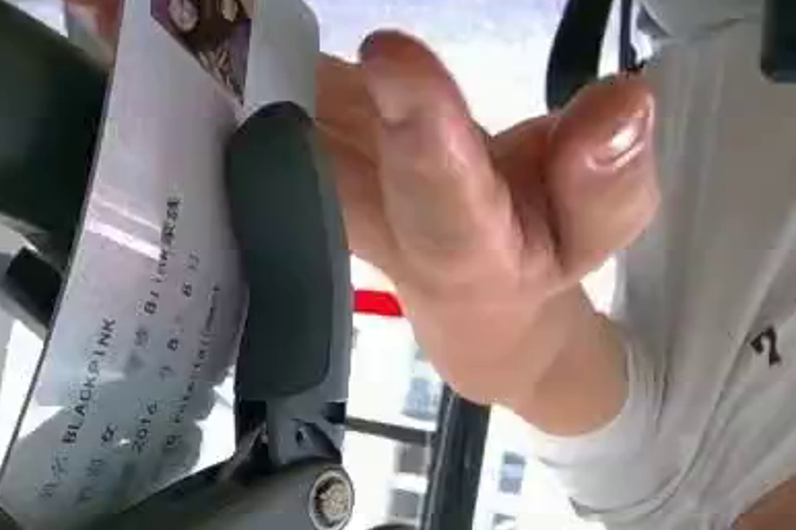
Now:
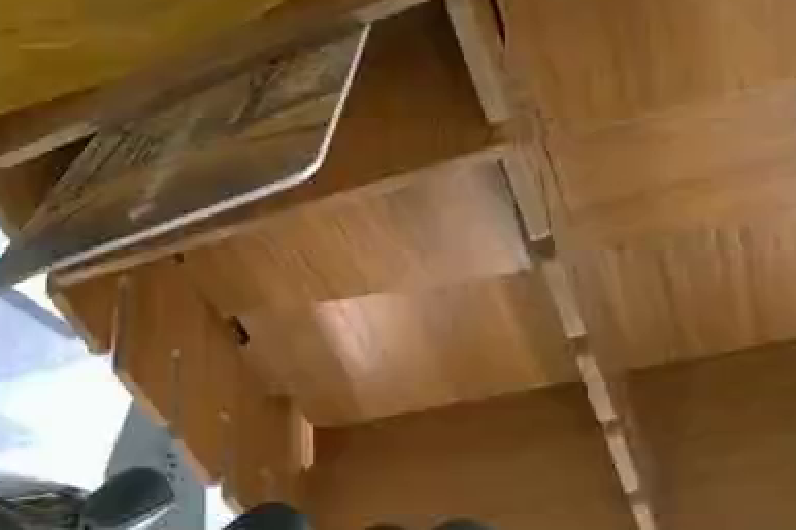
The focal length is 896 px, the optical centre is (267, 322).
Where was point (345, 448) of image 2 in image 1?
out of view
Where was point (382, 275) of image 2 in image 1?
out of view
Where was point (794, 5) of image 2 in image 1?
out of view
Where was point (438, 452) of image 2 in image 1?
out of view
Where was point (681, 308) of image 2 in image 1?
out of view
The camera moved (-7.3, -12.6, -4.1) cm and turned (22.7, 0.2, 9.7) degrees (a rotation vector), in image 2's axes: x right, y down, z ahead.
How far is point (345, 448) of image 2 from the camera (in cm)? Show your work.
Same point in image 1: out of view, so can't triangulate
Estimated depth ≈ 28.4 cm
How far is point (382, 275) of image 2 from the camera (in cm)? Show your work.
Same point in image 1: out of view, so can't triangulate
Estimated depth ≈ 21.8 cm
